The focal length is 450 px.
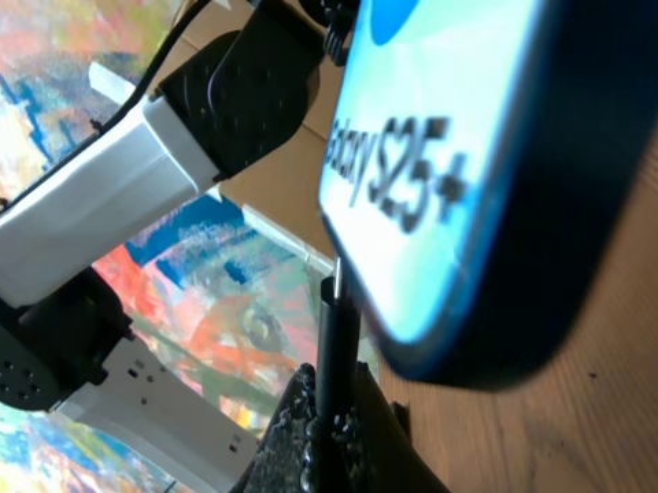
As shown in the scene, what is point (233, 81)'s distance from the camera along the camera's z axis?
0.207m

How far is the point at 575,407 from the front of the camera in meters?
0.384

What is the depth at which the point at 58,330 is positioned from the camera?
12.10 inches

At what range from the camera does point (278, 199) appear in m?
0.879

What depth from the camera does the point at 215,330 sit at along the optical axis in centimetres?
105.1

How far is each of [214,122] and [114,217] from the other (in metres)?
0.088

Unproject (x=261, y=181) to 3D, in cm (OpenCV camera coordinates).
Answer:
(-13.2, -12.7, 86.5)

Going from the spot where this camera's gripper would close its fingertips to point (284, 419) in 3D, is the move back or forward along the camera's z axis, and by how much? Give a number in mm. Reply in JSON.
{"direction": "back", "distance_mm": 22}

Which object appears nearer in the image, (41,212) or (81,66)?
(41,212)

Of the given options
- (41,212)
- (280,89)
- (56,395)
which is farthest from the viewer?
(56,395)

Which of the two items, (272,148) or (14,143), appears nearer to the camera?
(272,148)

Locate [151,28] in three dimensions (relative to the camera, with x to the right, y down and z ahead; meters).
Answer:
(-0.310, -0.382, 0.762)

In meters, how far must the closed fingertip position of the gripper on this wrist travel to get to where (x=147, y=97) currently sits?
0.181

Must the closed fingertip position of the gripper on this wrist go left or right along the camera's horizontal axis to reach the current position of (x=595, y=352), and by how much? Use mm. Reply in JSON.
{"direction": "right", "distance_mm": 240}

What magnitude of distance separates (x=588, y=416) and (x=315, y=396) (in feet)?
1.230

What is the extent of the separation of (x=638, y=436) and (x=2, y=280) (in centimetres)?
44.8

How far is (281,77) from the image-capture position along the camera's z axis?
210 millimetres

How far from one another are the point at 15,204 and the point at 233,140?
146 mm

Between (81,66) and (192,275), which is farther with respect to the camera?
(192,275)

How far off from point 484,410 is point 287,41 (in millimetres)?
421

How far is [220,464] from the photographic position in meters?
0.366

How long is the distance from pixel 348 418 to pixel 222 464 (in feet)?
1.120

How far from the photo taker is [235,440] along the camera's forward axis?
1.270 ft

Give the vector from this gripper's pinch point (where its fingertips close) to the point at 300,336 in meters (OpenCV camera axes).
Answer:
(-0.064, 0.176, 0.948)

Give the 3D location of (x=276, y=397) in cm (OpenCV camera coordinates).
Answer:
(-13.4, 38.5, 112.7)

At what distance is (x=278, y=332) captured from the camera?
104.3 cm

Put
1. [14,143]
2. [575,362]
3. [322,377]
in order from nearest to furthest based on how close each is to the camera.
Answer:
[322,377] → [575,362] → [14,143]
